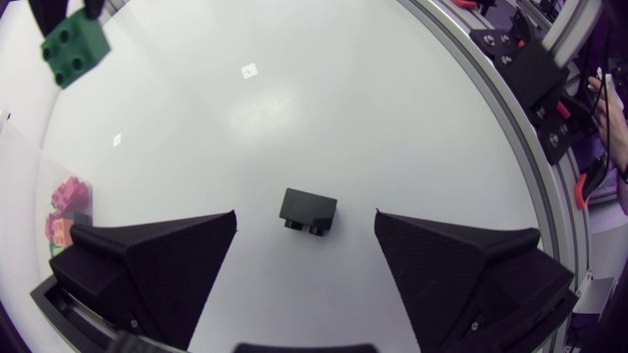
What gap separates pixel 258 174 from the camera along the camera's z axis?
173 mm

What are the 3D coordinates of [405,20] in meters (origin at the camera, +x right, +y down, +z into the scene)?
(0.129, -0.178, 0.221)

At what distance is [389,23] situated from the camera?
0.221m

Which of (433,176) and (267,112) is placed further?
(267,112)

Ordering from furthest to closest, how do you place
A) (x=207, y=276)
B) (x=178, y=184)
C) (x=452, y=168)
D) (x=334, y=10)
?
(x=334, y=10) > (x=178, y=184) > (x=452, y=168) > (x=207, y=276)

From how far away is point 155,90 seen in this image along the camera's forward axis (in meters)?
0.227

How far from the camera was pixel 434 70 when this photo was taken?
19.1 cm

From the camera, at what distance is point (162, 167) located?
0.614 feet

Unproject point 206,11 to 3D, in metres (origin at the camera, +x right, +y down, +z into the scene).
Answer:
(-0.161, -0.244, 0.279)

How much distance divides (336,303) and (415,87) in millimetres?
197

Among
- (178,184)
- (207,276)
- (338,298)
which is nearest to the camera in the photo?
(207,276)

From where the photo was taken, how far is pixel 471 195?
146 mm

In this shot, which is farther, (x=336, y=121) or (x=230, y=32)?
(x=230, y=32)

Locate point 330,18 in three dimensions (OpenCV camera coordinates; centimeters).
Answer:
(3.1, -17.3, 23.1)

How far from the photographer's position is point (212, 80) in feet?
0.706

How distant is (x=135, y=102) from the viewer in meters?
0.227

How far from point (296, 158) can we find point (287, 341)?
0.481 feet

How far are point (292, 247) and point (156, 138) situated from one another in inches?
7.06

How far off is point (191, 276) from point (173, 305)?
0.014 meters

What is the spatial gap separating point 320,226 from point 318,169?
2.14 inches

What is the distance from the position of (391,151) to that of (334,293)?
0.117 m

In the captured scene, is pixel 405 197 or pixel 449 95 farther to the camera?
pixel 449 95

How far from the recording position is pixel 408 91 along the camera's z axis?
0.605 ft
